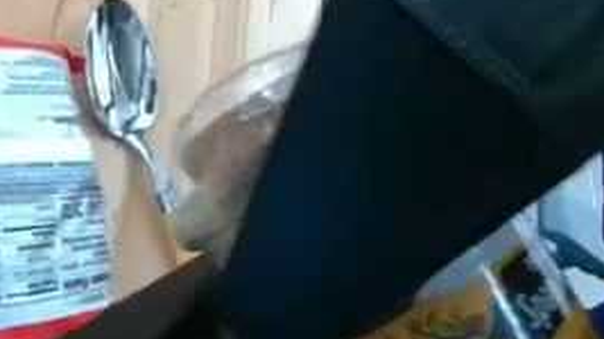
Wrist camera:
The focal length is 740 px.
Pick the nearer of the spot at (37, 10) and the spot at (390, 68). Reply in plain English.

The spot at (390, 68) is in front.

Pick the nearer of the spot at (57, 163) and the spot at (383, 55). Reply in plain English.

The spot at (383, 55) is in front.

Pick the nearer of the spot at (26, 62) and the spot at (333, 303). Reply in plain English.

The spot at (333, 303) is in front.

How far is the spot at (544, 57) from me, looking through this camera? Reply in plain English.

63 millimeters, roughly.

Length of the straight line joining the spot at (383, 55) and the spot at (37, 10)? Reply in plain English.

About 285 millimeters, straight-line.

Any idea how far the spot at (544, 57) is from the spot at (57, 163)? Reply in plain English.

~228 millimeters

